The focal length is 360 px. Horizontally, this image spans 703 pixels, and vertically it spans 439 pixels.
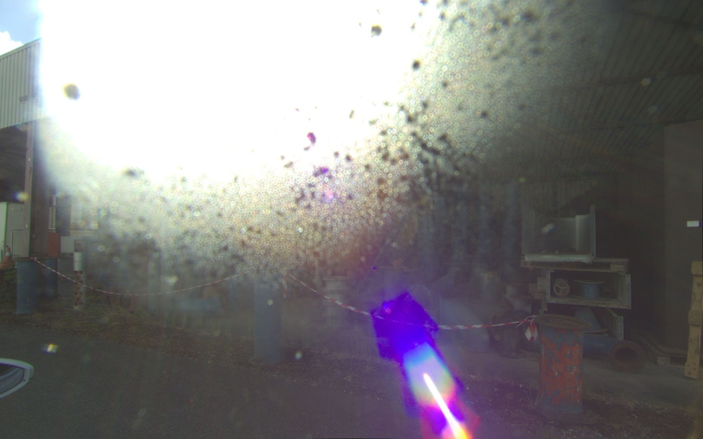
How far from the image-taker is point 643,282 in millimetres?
5189

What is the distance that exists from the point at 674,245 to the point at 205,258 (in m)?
7.65

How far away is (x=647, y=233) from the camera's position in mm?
5160

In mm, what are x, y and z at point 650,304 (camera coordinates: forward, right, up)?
(5069, 4214, -1065)

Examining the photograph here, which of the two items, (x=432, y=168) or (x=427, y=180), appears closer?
(x=432, y=168)

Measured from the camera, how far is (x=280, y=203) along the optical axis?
22.6 m

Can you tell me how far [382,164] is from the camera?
52.4 feet

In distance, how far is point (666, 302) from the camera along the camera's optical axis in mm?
4284

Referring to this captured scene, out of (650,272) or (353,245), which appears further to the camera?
(353,245)

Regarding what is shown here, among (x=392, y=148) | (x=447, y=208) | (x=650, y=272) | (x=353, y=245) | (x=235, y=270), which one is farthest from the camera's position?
(x=353, y=245)

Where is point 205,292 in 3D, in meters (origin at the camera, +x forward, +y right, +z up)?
(7.66, -3.11, -1.37)

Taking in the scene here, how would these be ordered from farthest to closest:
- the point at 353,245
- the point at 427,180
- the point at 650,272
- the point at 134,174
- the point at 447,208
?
the point at 134,174 > the point at 427,180 > the point at 353,245 > the point at 447,208 > the point at 650,272

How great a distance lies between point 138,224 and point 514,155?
13437 mm

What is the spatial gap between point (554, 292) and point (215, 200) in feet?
40.9

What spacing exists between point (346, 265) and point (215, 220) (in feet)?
19.9

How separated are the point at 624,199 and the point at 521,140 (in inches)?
264

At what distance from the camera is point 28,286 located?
6.68 metres

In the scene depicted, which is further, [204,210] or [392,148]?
[392,148]

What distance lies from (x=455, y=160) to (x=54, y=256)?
1280cm

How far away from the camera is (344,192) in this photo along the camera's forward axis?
20.7 metres

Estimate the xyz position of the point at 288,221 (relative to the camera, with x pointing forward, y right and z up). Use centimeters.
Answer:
(1797, -318, 24)

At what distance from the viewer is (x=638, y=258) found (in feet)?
19.1

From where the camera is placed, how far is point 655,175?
457cm
